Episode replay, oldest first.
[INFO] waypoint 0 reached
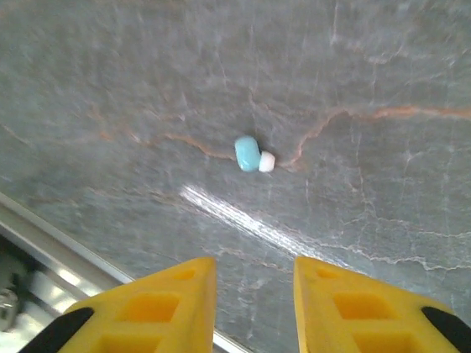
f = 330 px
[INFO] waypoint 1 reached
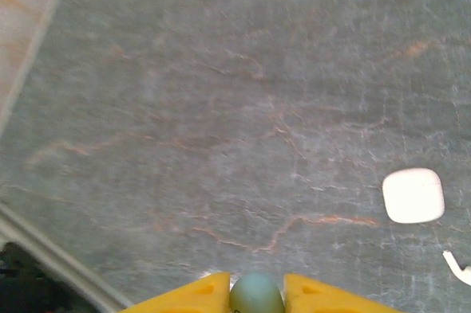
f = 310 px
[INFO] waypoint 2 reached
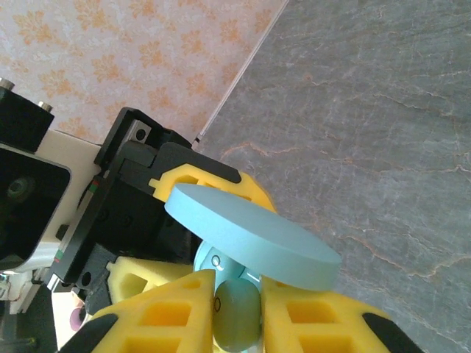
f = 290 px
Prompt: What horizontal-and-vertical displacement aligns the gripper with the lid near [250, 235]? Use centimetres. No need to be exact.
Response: right 0, then up 3

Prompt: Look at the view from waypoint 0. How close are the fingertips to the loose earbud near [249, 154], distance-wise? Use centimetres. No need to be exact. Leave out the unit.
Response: 11

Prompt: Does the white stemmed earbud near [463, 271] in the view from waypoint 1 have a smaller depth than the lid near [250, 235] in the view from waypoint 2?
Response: No.

